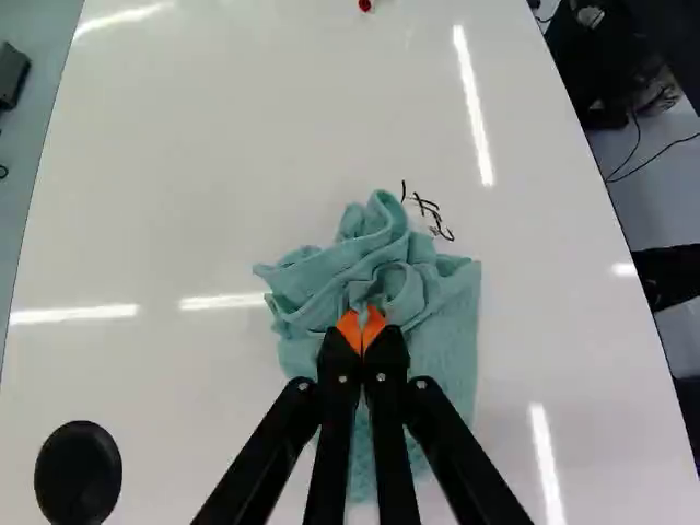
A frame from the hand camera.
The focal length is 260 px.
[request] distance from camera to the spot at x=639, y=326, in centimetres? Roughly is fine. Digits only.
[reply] 22
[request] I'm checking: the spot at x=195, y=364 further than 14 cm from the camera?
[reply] Yes
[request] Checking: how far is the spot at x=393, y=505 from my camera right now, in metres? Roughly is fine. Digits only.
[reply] 0.08
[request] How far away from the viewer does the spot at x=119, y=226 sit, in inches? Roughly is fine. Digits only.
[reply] 10
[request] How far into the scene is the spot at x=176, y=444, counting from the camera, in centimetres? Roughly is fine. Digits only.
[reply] 20
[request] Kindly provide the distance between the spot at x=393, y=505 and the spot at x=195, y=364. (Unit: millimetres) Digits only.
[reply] 203
